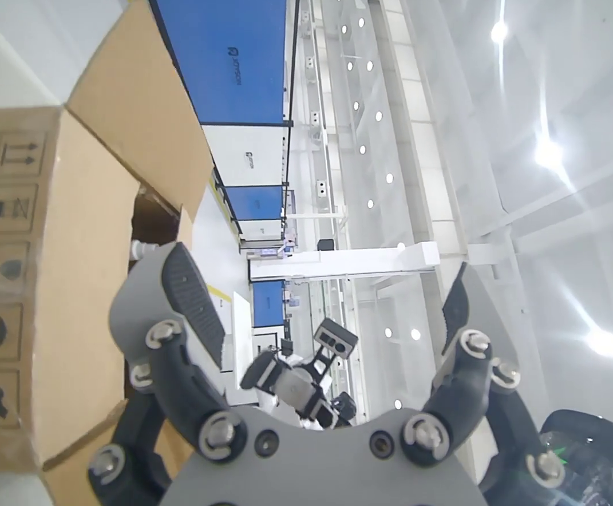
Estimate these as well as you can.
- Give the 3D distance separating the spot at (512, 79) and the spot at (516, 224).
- 7.1 ft.
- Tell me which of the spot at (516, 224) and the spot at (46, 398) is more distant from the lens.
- The spot at (516, 224).
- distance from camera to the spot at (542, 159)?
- 11.4 ft.
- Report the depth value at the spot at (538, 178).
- 11.7 ft.
